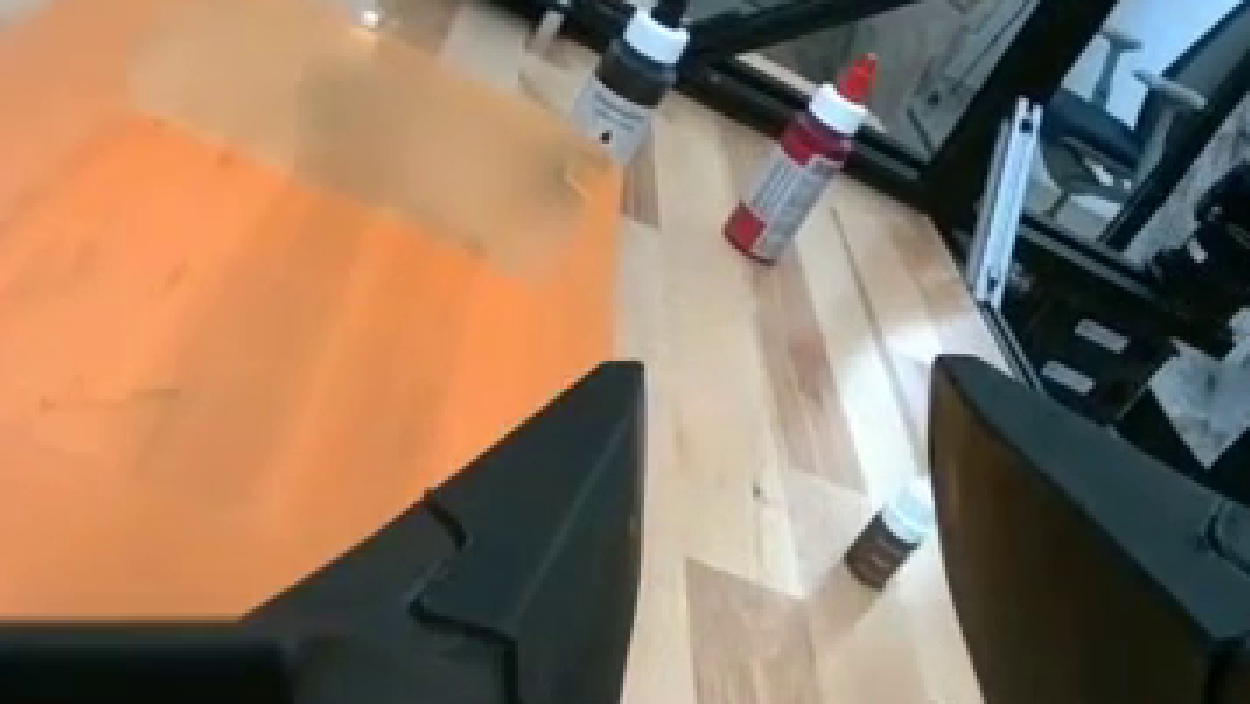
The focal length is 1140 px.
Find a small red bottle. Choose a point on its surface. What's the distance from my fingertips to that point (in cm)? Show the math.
Where the fingertips would meet: at (799, 415), depth ≈ 11.0 cm
Small red bottle: at (768, 218), depth ≈ 61.0 cm
Ahead = object depth − fingertip depth = 61.0 − 11.0 = 50.0 cm
Right of the fingertips ≈ 3.0 cm
Down from the fingertips ≈ -1.8 cm
Straight-line distance = √(ahead² + right² + down²) = √(50.0² + 3.0² + (-1.8)²) = 50.1 cm
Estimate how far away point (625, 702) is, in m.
0.33
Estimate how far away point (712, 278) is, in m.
0.58
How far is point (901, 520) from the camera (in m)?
0.43
